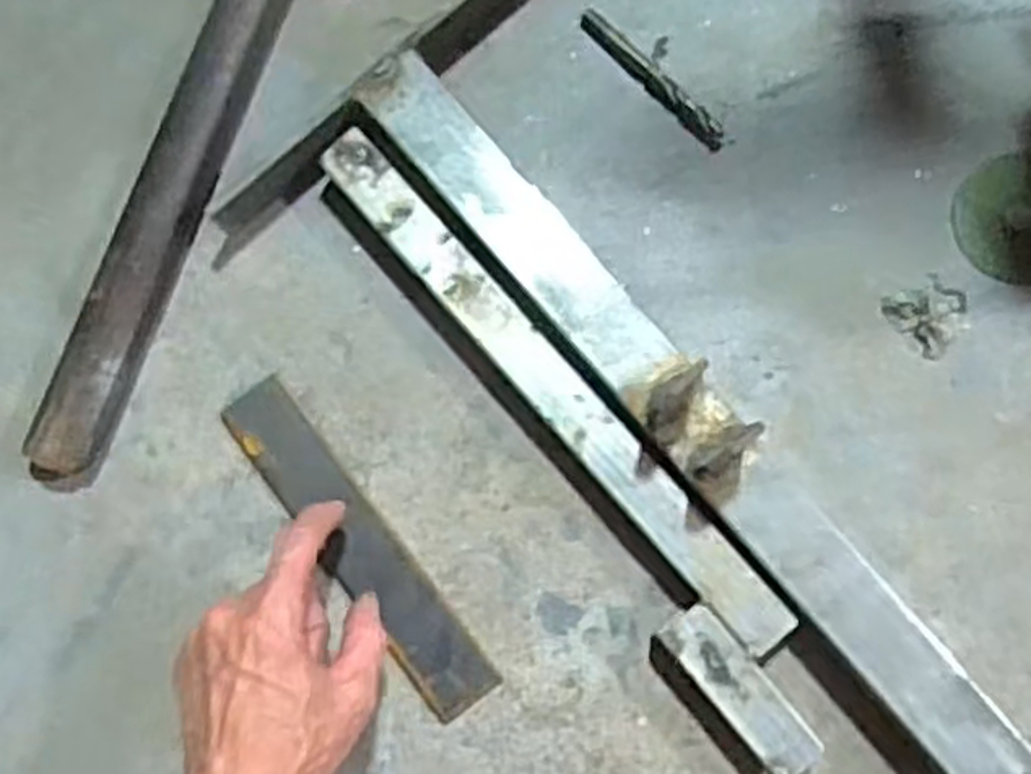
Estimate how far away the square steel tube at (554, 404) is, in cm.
55.3
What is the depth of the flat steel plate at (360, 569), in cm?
56.6
